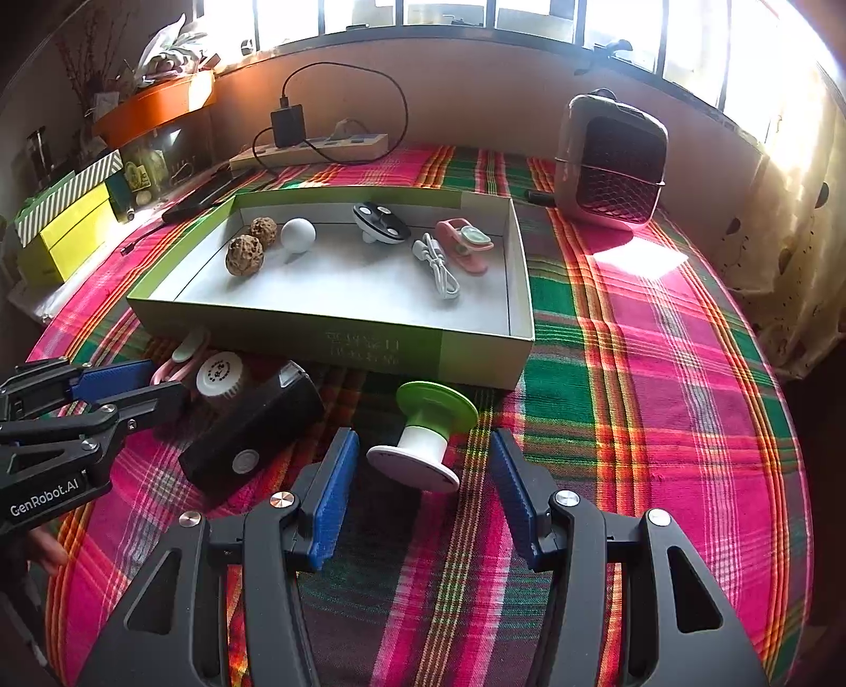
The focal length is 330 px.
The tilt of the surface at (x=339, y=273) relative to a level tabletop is 1°.
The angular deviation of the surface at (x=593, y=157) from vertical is 8°.
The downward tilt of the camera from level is 48°.
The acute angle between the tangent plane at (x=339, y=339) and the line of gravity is 1°.
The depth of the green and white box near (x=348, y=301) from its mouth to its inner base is 0.03 m.
